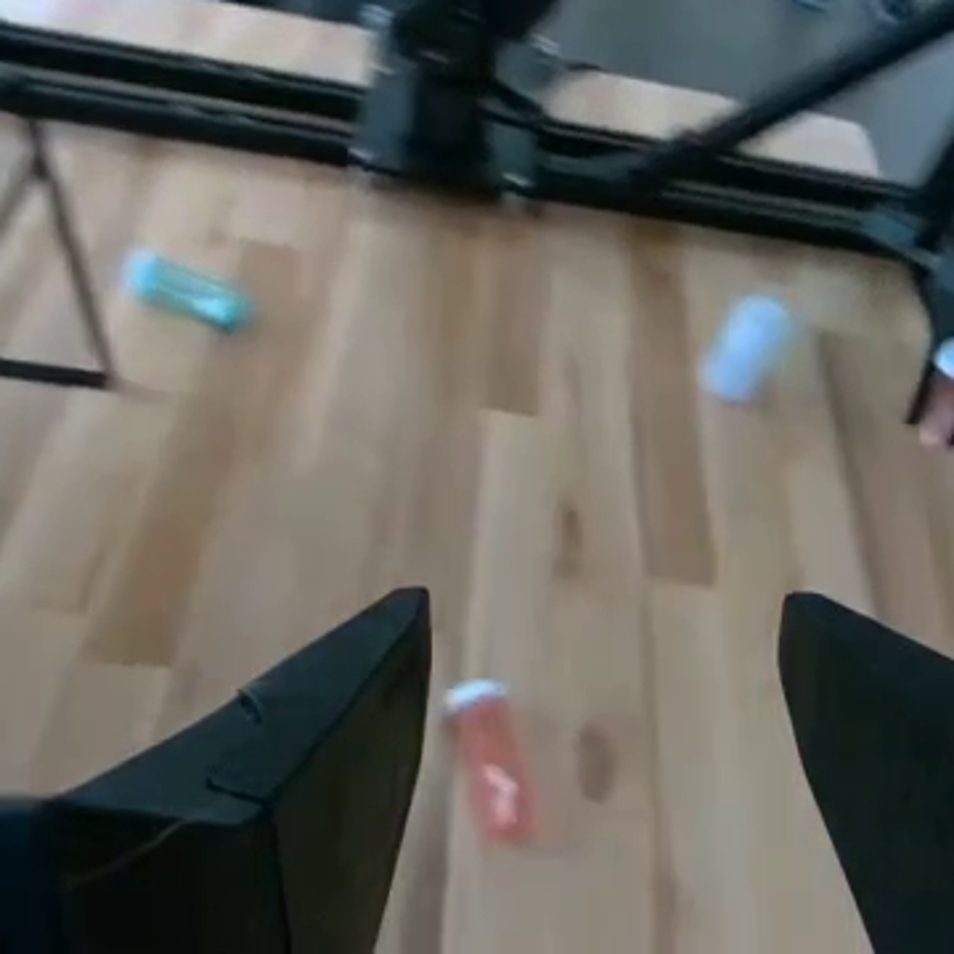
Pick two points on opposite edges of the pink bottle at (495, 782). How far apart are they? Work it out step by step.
Actual size ≈ 7.2 cm
Endpoints: (471, 678), (510, 843)
Size in pixels = √((510 - 471)² + (843 - 678)²) = 170 px
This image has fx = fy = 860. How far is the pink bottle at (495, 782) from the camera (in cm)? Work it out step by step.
Depth = focal length × actual size / size in pixels = 860 × 7.2 / 170 = 36.4 cm
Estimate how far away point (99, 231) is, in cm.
52.5
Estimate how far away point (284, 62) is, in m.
0.65
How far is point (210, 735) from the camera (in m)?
0.07
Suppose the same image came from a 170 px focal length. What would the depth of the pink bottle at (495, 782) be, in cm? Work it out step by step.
Depth = focal length × actual size / size in pixels = 170 × 7.2 / 170 = 7.2 cm
